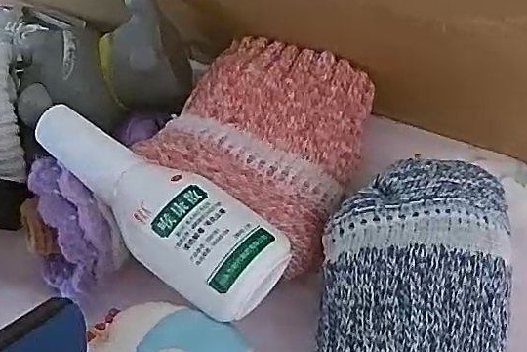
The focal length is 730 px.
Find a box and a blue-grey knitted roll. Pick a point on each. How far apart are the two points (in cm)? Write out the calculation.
Box: pixel (479, 16), depth ~ 21.4 cm
Blue-grey knitted roll: pixel (414, 307), depth ~ 19.8 cm
Offset across the image ~ 8.7 cm
Depth offset = 21.4 - 19.8 = 1.6 cm
Straight-line distance = sqrt(offset across the image**2 + depth offset**2) = sqrt(8.7**2 + 1.6**2) = 8.8 cm
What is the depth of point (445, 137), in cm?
27.2
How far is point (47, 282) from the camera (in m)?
0.241
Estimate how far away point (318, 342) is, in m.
0.204
